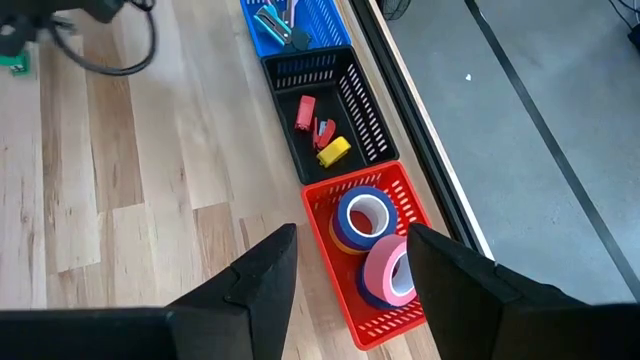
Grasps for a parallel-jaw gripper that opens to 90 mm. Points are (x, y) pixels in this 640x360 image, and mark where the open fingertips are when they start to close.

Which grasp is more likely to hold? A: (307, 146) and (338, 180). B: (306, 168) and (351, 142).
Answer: B

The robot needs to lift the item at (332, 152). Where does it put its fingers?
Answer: [[312, 162], [350, 153]]

